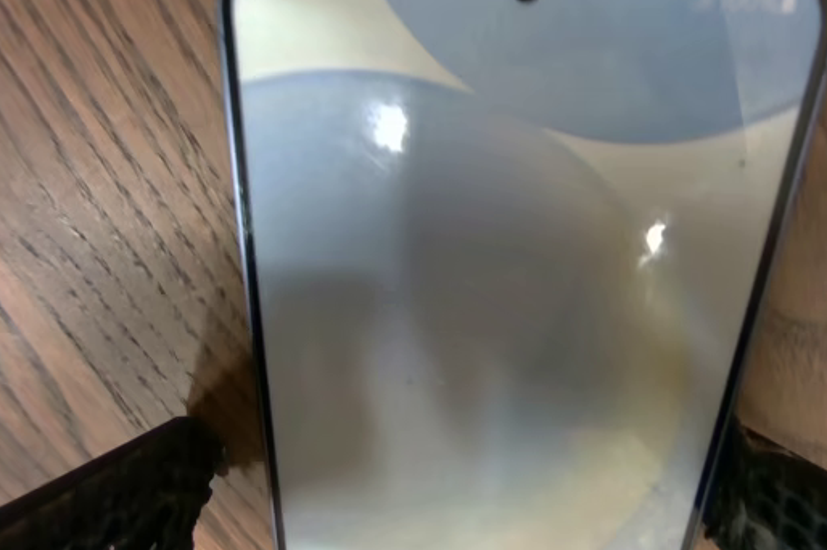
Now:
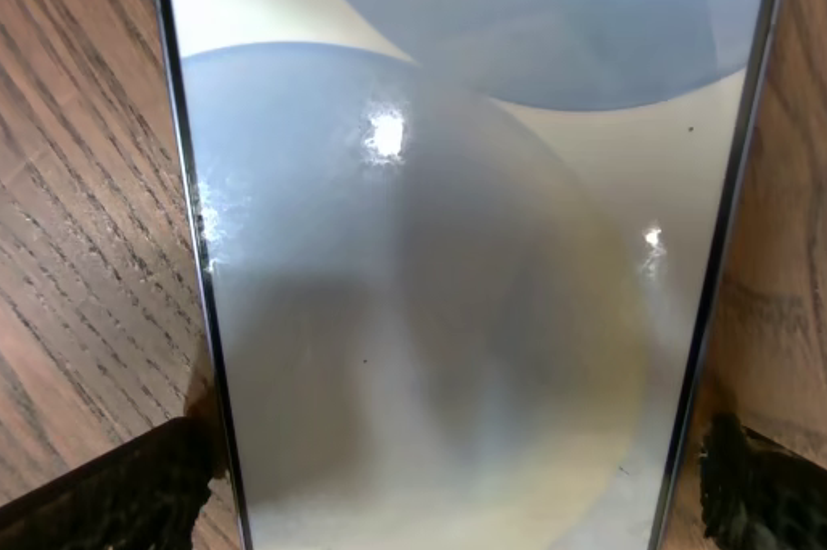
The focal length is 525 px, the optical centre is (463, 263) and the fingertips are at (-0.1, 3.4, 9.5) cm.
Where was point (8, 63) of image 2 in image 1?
[64, 81]
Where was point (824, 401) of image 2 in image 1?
out of view
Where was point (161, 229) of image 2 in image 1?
[207, 245]
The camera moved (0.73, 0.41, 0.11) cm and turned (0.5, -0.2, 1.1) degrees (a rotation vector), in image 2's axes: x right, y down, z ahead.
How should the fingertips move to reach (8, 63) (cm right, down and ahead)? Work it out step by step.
Match in image 1: (64, 81)
Lens distortion: small
Without the rotation = (64, 81) rotated by (-0.5, 0.2, -1.1) degrees = (65, 94)
Disparity in x = 65 − 8 = 57 px
Pixels from centre = 65 − 463 = -398 px
Depth = (focal length × move right − pixels from centre × move ahead) / disparity = (525 × 0.73 − (-398) × 0.11) / 57 = (383.25 − (-43.78)) / 57 = 427.03 / 57 = 7.5 cm
Right of the camera = (x − centre x) × depth / focal length = (8 − 463) × 7.5 / 525 = -6.5 cm
Down from the camera = (y − centre y) × depth / focal length = (63 − 263) × 7.5 / 525 = -2.9 cm
Offset = (right, down, depth) − fingertips = (-6.5, -2.9, 7.5) − (-0.1, 3.4, 9.5) = (-6.4, -6.3, -2.0) cm
Is that point where the fingertips would close? no
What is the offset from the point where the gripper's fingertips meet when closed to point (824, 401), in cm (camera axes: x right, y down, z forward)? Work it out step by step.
Match in image 1: out of view, so can't triangulate
Depth ≈ 9.3 cm
Right of the camera = (x − centre x) × depth / focal length = (824 − 463) × 9.3 / 525 = 6.4 cm
Down from the camera = (y − centre y) × depth / focal length = (401 − 263) × 9.3 / 525 = 2.4 cm
Offset = (right, down, depth) − fingertips = (6.4, 2.4, 9.3) − (-0.1, 3.4, 9.5) = (6.5, -1.0, -0.2) cm
Is that point where the fingertips would close? no
